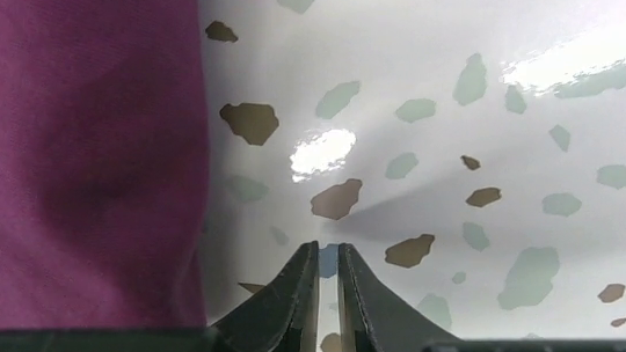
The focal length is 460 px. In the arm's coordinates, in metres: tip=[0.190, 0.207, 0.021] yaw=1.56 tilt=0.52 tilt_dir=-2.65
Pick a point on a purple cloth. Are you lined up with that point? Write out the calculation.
Purple cloth: pixel (81, 138)
Where the gripper would land: (337, 236)
Gap right in the image: about -0.060 m
Gap up in the image: about 0.043 m
Image right, in the arm's axes = (cos(yaw), sin(yaw)) = (cos(1.56), sin(1.56)) = (0.011, 1.000)
Image up, in the arm's axes = (-sin(yaw), cos(yaw)) = (-1.000, 0.011)
Move = gap right * image right + gap up * image up = -0.060 * (0.011, 1.000) + 0.043 * (-1.000, 0.011) = (-0.044, -0.060) m
New position = tip + move = (0.190, 0.207) + (-0.044, -0.060) = (0.146, 0.147) m
Length of the move = sqrt((-0.044)^2 + (-0.060)^2) = 0.074 m
Lined up (within 0.02 m)? 0.074 >= 0.02, so no
